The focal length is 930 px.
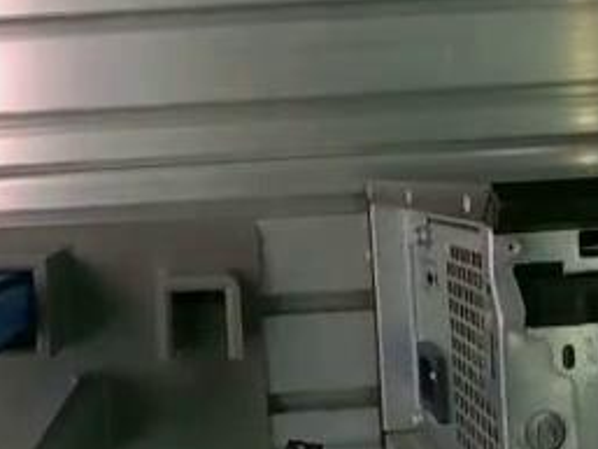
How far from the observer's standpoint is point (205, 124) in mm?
372

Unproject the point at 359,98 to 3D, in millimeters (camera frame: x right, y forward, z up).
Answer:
(24, 378, 52)

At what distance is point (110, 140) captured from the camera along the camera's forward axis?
369mm

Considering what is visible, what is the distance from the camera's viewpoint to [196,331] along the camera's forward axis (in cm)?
35.6

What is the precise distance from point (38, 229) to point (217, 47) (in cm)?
10.3

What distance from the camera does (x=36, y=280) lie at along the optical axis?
32.5cm

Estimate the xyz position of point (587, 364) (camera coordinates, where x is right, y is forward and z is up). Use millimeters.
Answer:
(64, 216, -31)

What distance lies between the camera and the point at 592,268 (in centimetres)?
21.7

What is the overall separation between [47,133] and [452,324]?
0.17 m

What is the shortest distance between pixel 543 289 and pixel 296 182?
17.4 centimetres

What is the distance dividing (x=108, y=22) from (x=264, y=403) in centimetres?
16.6

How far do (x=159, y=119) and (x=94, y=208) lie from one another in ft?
0.15

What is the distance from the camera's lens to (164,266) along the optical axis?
368mm

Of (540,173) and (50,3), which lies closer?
(50,3)

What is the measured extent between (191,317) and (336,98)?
0.347ft

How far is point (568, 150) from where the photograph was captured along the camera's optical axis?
38.8 centimetres

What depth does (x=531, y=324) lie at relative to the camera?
21.4 centimetres

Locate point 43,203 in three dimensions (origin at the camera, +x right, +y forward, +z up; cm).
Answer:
(-10.4, 36.8, 0.8)

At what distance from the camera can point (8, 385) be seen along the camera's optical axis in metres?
0.36
